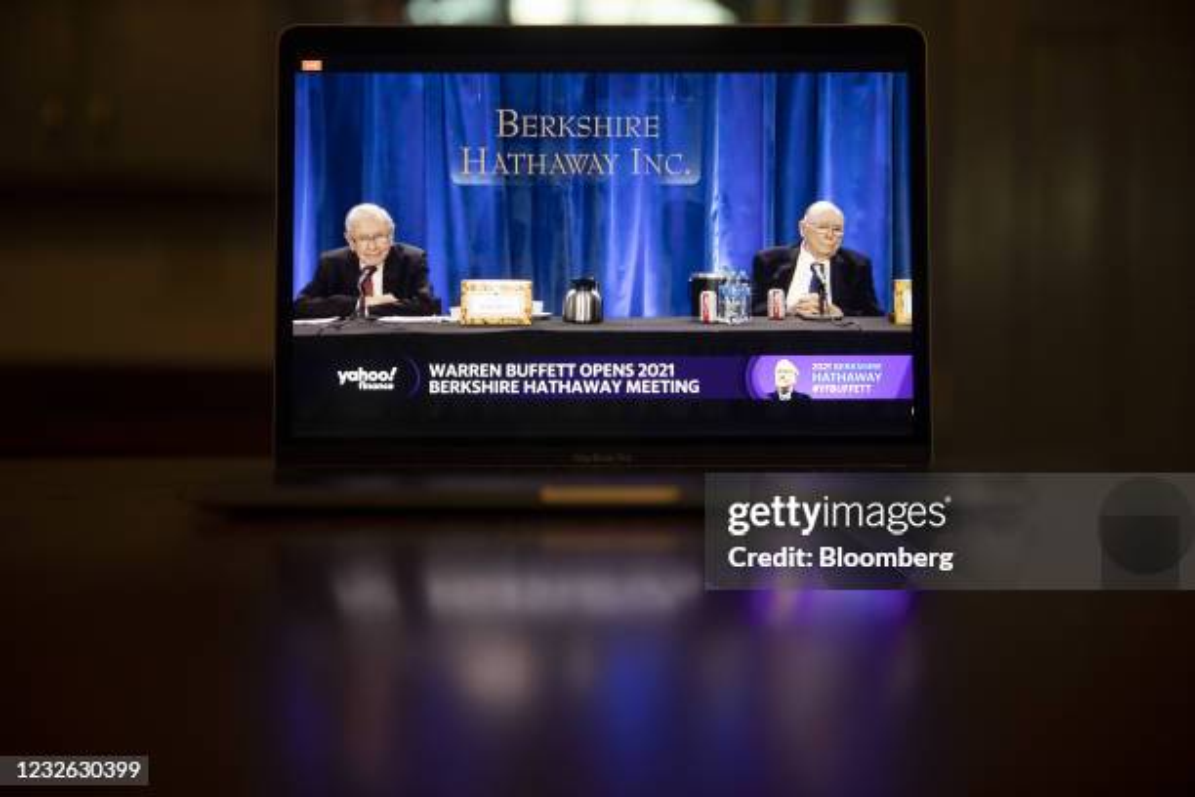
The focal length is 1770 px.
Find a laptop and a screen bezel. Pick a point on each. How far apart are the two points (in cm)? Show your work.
Laptop: pixel (596, 260), depth ≈ 82.5 cm
Screen bezel: pixel (619, 61), depth ≈ 83.6 cm
Difference across the image ≈ 9.5 cm
Depth difference = 83.6 - 82.5 = 1.1 cm
Total distance = √(difference across the image² + depth difference²) = √(9.5² + 1.1²) = 9.6 cm
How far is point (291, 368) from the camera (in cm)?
82.6
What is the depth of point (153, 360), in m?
0.973
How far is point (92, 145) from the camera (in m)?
0.977
